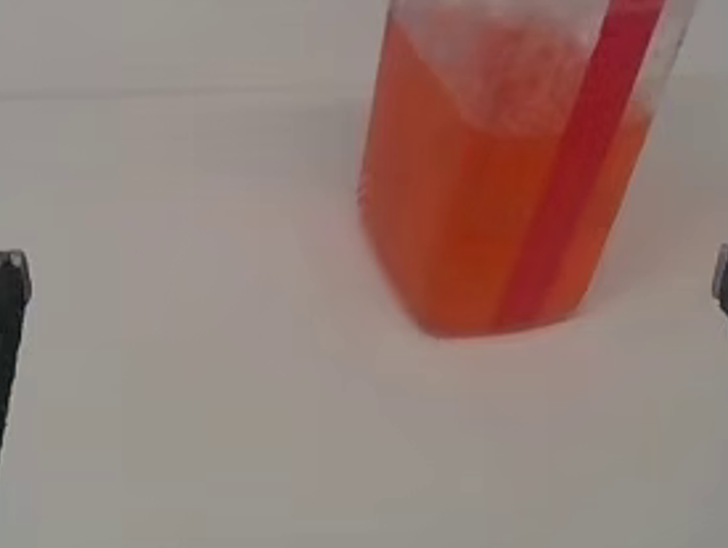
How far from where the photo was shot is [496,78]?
0.639 feet

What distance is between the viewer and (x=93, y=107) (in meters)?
0.28

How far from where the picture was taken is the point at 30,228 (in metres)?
0.25

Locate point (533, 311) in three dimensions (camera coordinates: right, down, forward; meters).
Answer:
(0.038, 0.008, 0.240)

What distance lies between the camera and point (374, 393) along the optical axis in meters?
0.23

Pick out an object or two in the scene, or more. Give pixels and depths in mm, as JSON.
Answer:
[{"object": "bottle", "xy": [573, 1], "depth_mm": 184}]

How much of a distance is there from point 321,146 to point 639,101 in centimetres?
10.4

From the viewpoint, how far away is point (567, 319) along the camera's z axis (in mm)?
249

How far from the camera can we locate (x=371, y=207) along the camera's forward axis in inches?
9.93

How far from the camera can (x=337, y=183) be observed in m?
0.28

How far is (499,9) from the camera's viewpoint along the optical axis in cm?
18.7

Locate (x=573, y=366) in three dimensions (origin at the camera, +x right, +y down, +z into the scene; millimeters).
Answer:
(46, 20, 240)
